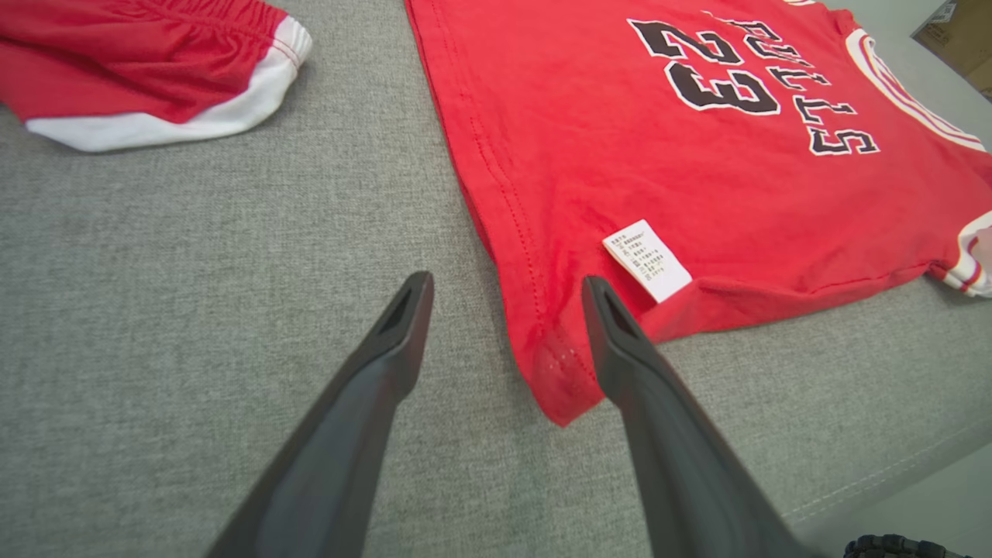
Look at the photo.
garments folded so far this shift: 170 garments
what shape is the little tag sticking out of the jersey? a rectangle
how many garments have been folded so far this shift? 170 garments
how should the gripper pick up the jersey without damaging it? pinch the fabric gently, don't yank the tag
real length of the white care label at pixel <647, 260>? 2.9 centimeters.
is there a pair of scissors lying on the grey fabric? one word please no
